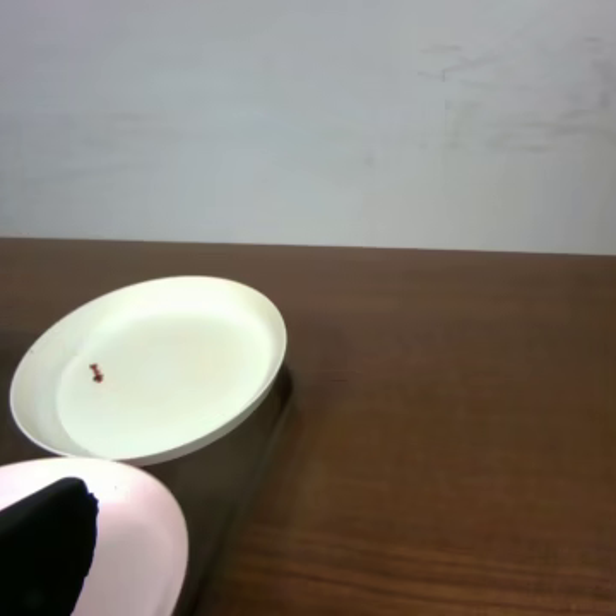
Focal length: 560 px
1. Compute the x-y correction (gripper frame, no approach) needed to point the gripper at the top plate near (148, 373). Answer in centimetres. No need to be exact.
To center the top plate near (148, 373) on the tool axis, the gripper moves 16 cm to the left and 14 cm down.
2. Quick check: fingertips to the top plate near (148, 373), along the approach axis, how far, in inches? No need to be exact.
11 in more.
